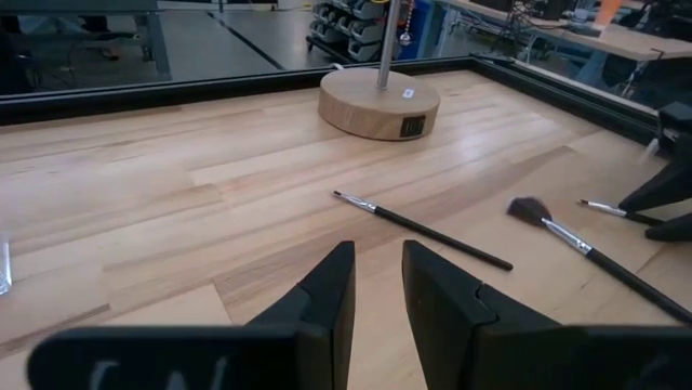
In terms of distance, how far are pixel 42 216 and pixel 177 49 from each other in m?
3.39

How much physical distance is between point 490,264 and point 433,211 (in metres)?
0.06

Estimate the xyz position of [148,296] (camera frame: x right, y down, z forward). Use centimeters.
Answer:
(-10.8, 5.3, 18.7)

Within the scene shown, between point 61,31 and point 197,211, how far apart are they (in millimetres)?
3077

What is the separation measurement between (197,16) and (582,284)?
4709 mm

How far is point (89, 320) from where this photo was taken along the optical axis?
173 mm

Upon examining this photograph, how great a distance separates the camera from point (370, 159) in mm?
333

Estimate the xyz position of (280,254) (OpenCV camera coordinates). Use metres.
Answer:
(-0.044, 0.035, 0.224)

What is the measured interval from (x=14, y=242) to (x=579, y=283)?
0.36 meters

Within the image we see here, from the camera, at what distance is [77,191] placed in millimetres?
244

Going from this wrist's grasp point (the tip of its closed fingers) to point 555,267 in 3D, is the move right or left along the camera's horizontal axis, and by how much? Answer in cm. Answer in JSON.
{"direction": "right", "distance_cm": 13.7}

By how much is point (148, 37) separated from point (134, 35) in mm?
330

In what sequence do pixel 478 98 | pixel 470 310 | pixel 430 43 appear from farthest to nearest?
1. pixel 430 43
2. pixel 478 98
3. pixel 470 310

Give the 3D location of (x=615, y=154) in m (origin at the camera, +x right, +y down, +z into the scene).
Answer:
(0.318, -0.053, 0.414)

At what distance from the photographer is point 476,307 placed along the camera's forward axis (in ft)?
0.22

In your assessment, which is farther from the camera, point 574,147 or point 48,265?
point 574,147

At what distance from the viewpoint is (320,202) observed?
0.27 meters

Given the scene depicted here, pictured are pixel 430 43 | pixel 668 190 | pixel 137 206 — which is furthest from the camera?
pixel 430 43

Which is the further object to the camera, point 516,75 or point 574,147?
point 516,75

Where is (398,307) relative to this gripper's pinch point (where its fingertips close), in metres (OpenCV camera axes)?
(0.019, 0.044, 0.094)

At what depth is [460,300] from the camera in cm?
6.8

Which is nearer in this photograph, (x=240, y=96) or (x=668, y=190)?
(x=668, y=190)

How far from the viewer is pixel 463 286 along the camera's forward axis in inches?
2.92

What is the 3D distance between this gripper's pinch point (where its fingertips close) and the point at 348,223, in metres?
0.15

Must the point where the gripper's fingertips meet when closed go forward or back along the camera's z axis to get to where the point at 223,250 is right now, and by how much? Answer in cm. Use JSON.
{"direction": "forward", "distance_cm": 11.0}

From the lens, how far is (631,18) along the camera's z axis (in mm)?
2016

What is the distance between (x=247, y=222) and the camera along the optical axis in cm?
24.2
